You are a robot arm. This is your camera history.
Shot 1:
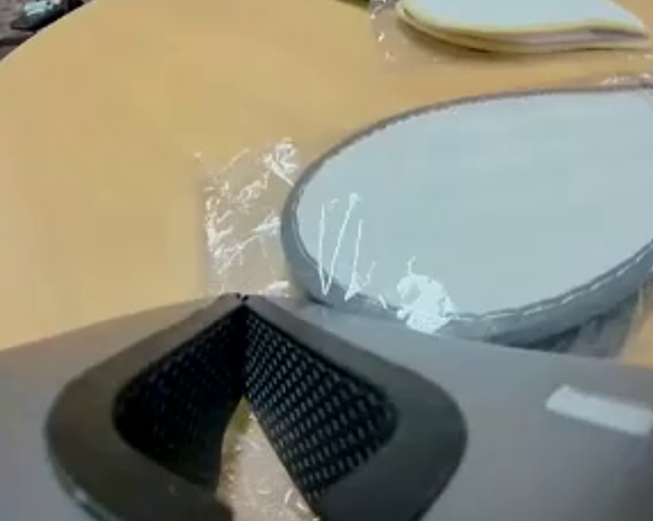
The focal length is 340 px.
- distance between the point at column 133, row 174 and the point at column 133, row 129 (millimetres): 45
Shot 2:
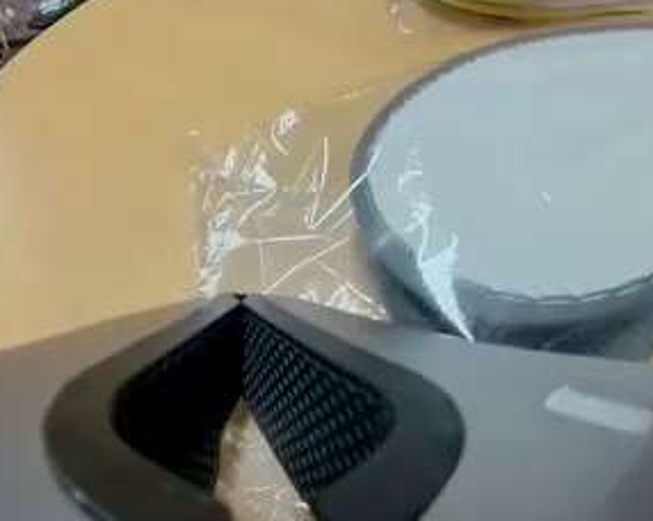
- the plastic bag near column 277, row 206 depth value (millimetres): 147
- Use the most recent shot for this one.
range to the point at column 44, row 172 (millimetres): 164
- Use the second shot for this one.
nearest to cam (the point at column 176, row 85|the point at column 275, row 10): point at column 176, row 85
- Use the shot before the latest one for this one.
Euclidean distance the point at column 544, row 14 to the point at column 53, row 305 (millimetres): 381
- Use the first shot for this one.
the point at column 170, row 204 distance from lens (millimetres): 159
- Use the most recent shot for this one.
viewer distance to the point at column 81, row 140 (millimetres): 176
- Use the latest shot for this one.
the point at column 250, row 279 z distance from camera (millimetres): 138
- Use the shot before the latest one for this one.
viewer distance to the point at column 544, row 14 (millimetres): 221
